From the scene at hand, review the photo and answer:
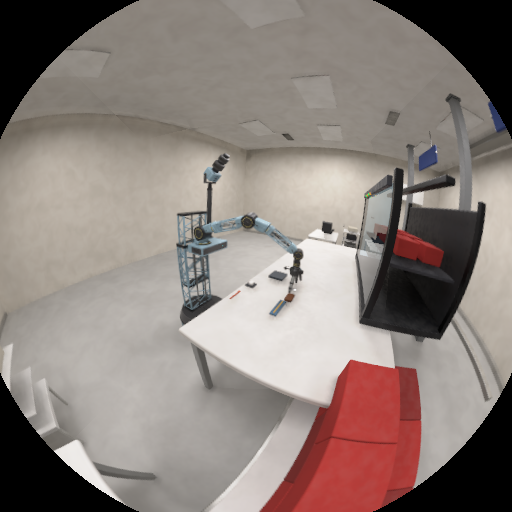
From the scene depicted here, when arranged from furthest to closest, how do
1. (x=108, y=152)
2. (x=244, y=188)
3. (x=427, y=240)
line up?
(x=244, y=188) > (x=108, y=152) > (x=427, y=240)

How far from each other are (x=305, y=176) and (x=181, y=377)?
6508mm

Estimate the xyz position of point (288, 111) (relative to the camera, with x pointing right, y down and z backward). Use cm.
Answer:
(73.6, -327.1, -280.9)

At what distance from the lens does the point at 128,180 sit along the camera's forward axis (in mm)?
2886

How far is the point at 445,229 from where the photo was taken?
2.589 ft

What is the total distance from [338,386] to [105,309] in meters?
2.965

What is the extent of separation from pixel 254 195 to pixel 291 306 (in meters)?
6.409

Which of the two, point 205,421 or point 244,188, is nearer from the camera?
point 205,421

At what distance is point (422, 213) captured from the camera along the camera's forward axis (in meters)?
1.266

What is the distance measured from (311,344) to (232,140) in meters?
6.468

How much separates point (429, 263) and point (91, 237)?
5120 mm

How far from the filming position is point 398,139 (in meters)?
2.485

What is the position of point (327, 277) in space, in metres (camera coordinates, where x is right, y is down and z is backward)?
(0.745, 0.224, -1.650)

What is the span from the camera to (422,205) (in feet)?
11.339

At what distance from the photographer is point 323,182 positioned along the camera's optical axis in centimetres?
534.6

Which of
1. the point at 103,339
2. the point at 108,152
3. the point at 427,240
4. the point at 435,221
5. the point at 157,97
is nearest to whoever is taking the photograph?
the point at 435,221

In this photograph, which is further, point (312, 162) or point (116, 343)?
point (312, 162)

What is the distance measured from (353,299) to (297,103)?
3.675 metres

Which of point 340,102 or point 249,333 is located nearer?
point 249,333

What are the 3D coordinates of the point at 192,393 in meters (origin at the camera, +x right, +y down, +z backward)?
(-0.549, 1.188, -1.053)

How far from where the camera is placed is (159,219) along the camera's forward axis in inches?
156.34

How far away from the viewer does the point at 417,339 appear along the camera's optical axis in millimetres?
1412

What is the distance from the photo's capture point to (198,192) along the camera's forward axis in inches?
193.93
